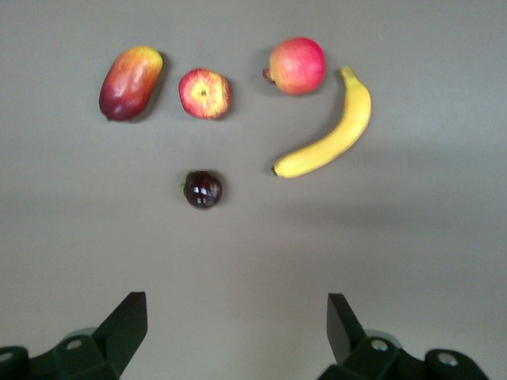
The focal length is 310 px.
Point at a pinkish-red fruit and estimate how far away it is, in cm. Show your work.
Pixel: (297, 65)
Endpoints: (270, 54), (324, 78)
Size in the image = √((324 − 270)² + (78 − 54)²) = 59 px
Physical size ≈ 8.1 cm
Distance from the camera = focal length × physical size ÷ size in the image = 310 × 8.1 ÷ 59 = 42.6 cm
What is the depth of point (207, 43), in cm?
46.5
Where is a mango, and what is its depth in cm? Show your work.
Pixel: (129, 81)
Endpoints: (111, 120), (148, 47)
Size in the image = √((148 − 111)² + (120 − 47)²) = 82 px
Physical size ≈ 11.8 cm
Distance from the camera = focal length × physical size ÷ size in the image = 310 × 11.8 ÷ 82 = 44.6 cm
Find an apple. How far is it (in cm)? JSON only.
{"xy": [203, 93], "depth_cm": 42.1}
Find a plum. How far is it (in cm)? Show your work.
Pixel: (203, 191)
Endpoints: (183, 190), (222, 190)
Size in the image = 222 − 183 = 39 px
Physical size ≈ 5.9 cm
Distance from the camera = focal length × physical size ÷ size in the image = 310 × 5.9 ÷ 39 = 46.9 cm
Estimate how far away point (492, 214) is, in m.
0.502
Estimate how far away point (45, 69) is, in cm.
47.9
